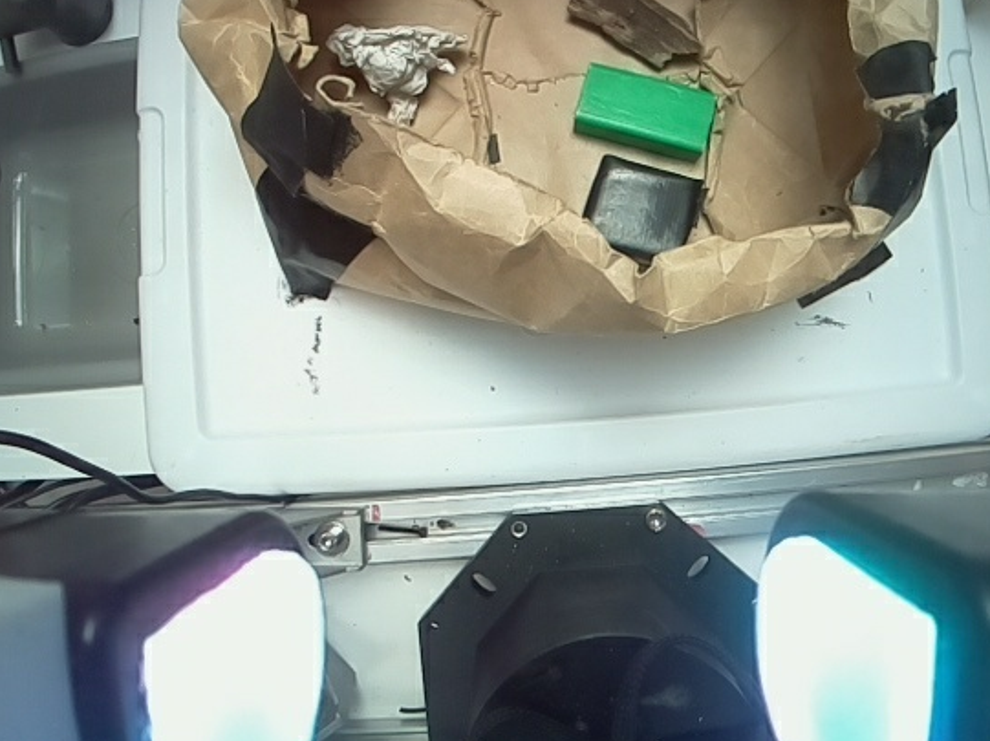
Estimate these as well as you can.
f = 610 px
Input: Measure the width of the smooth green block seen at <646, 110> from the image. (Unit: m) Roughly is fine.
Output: 0.03
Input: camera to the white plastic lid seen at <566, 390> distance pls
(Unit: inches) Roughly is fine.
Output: 11
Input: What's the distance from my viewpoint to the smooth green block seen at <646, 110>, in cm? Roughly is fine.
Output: 27
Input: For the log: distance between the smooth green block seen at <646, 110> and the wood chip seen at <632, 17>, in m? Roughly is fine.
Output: 0.05
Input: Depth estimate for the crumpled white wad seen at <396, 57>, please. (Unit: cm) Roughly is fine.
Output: 26
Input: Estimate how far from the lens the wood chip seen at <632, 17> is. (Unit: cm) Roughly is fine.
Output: 28
